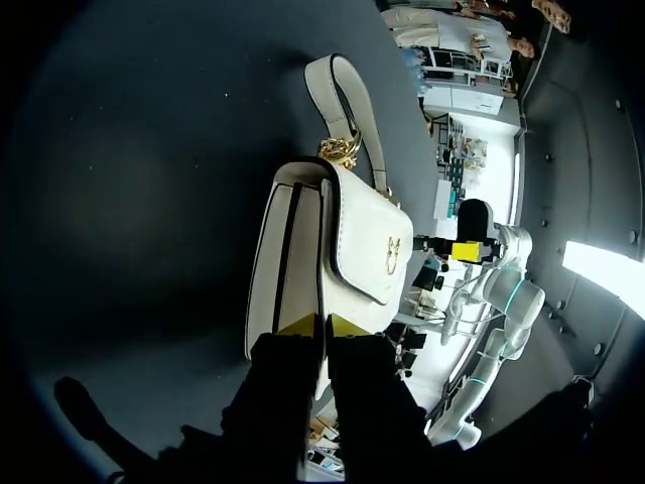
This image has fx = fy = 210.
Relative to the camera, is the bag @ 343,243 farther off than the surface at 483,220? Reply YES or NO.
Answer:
NO
